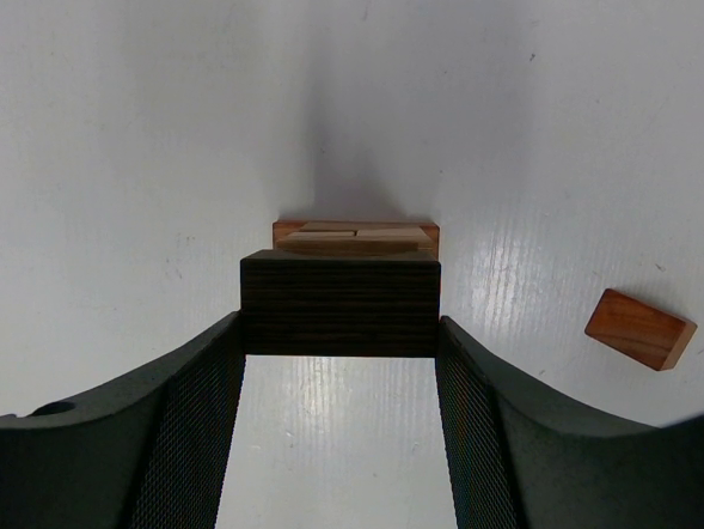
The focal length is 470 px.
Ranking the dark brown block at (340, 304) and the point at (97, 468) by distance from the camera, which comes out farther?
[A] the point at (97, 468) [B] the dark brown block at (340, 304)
[B] the dark brown block at (340, 304)
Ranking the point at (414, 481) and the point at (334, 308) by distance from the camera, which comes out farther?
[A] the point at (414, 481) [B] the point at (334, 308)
[A] the point at (414, 481)
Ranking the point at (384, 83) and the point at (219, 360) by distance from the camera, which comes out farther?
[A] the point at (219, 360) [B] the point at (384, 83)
[B] the point at (384, 83)
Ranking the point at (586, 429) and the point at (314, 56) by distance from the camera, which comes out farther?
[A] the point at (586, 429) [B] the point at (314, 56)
[B] the point at (314, 56)
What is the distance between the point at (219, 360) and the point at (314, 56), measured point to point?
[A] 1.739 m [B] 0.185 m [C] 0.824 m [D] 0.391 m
[B] 0.185 m
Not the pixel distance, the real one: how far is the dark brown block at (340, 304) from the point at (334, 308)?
0.002 m
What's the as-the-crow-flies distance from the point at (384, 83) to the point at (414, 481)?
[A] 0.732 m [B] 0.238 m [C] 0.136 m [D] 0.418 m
[B] 0.238 m
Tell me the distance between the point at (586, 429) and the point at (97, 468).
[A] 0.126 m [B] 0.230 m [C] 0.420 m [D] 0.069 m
[D] 0.069 m
